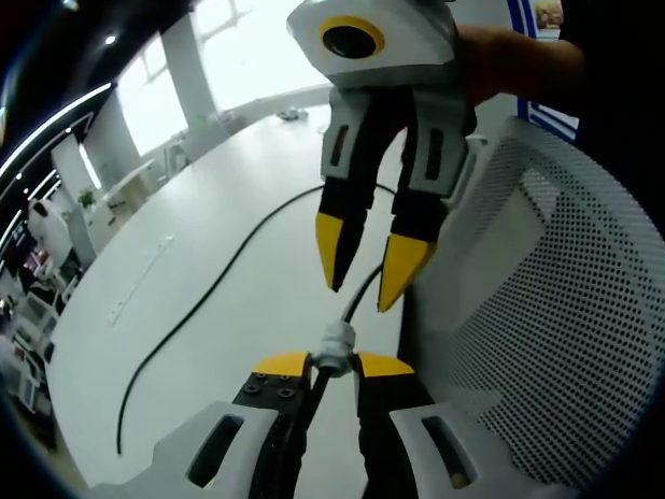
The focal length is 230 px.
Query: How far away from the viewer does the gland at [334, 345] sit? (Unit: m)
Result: 0.111
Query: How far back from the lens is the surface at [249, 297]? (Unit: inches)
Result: 12.6
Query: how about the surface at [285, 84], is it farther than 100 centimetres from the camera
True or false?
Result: true
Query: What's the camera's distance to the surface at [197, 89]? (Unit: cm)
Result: 187.3
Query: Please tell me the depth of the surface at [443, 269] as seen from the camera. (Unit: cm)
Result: 22.5
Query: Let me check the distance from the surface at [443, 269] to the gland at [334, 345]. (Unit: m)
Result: 0.167
